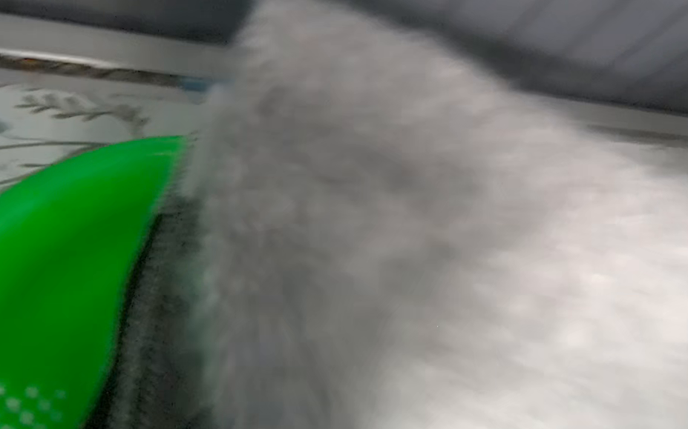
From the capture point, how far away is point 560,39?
33.4 cm

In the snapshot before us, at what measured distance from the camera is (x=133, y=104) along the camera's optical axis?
28.0 cm

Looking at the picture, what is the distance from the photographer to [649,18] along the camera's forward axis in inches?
12.15

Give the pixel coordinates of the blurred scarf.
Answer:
(453, 279)

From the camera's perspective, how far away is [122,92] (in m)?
0.281

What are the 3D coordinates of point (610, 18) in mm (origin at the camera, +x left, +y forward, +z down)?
(-187, 309, -129)

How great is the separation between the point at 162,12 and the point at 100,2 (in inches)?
1.09

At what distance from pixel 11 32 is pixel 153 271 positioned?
0.193 meters

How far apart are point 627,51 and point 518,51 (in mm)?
96

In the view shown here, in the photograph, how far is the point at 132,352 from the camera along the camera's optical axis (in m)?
0.169

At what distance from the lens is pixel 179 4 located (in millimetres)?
293

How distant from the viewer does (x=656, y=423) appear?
167mm

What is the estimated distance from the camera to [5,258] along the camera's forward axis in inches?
6.47

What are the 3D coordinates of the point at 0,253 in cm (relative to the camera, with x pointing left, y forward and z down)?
(8.7, 16.3, 0.8)
